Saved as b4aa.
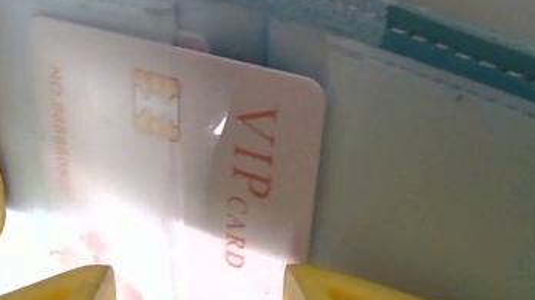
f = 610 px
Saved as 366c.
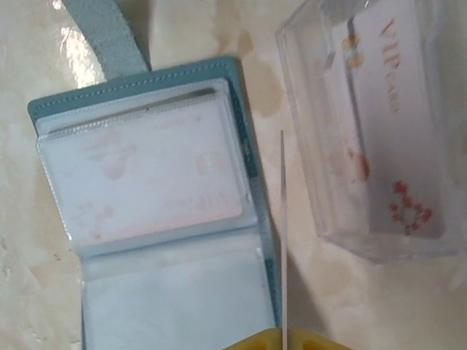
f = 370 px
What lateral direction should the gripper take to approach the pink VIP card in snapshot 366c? right
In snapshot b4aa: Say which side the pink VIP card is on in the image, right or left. left
